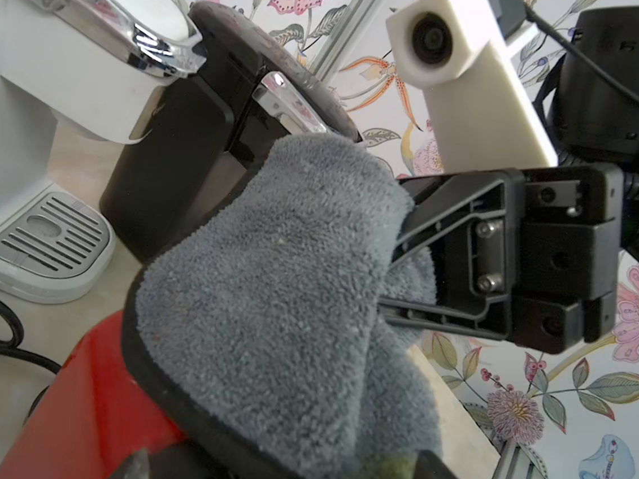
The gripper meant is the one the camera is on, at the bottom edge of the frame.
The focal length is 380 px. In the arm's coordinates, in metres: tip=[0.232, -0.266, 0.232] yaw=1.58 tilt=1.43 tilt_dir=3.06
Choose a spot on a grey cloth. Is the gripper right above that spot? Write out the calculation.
Grey cloth: at (263, 330)
Where the gripper would land: (283, 474)
Gap right in the picture ≈ -0.016 m
Gap up in the picture ≈ 0.026 m
Picture right, in the arm's axes = (cos(yaw), sin(yaw)) = (cos(1.58), sin(1.58)) = (-0.009, 1.000)
Picture up, in the arm's axes = (-sin(yaw), cos(yaw)) = (-1.000, -0.009)
Move = gap right × picture right + gap up × picture up = -0.016 × (-0.009, 1.000) + 0.026 × (-1.000, -0.009) = (-0.026, -0.016) m
Goal = tip + move = (0.232, -0.266) + (-0.026, -0.016) = (0.206, -0.282) m
Length of the move = √((-0.026)² + (-0.016)²) = 0.031 m
Lined up (within 0.02 m)? 0.031 ≥ 0.02, so no
